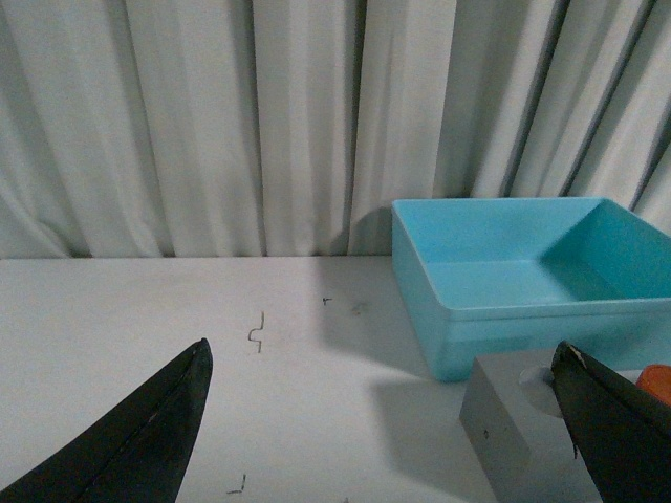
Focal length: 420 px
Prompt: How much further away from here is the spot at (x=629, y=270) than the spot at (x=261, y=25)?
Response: Approx. 10.3 centimetres.

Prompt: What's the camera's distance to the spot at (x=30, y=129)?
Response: Approx. 50.4 centimetres.

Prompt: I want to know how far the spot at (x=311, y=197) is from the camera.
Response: Approx. 56.5 centimetres.

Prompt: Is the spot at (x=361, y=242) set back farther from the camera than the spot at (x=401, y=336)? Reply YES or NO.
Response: YES.

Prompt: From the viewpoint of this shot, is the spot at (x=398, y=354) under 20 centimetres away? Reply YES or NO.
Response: NO.

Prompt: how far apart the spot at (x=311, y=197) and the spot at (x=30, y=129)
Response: Approx. 35.2 centimetres.

